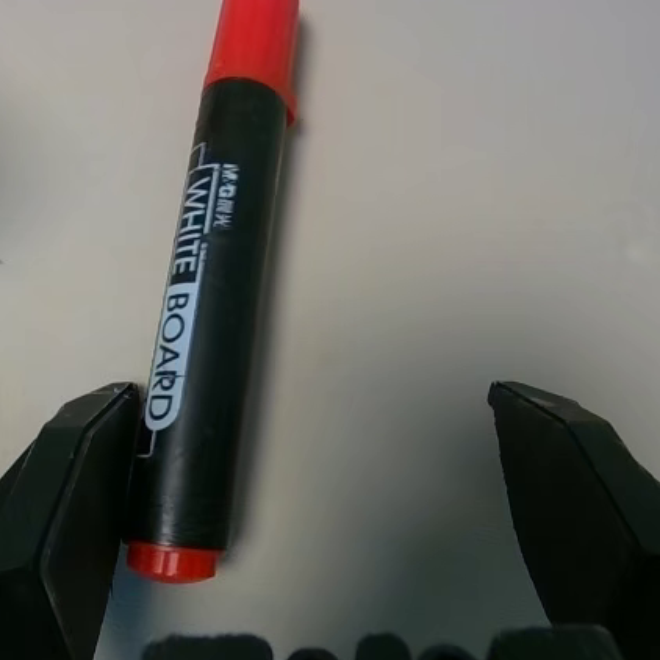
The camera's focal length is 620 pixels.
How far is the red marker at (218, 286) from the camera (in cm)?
11.3
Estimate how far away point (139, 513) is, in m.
0.100
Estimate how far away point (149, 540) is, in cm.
9.8
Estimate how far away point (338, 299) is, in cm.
12.2
